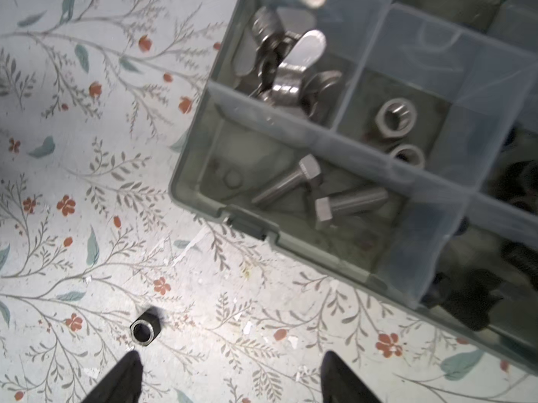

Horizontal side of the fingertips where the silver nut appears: right
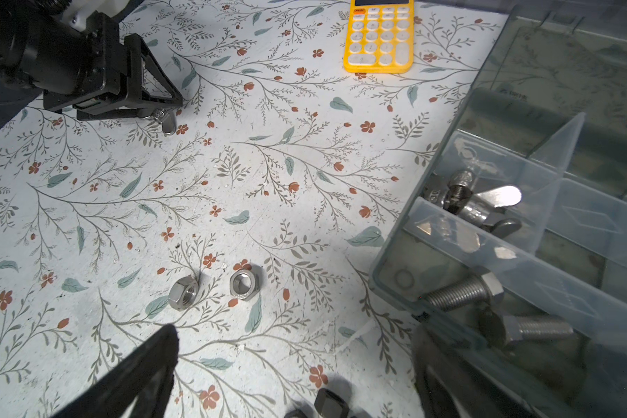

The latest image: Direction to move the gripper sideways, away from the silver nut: right.
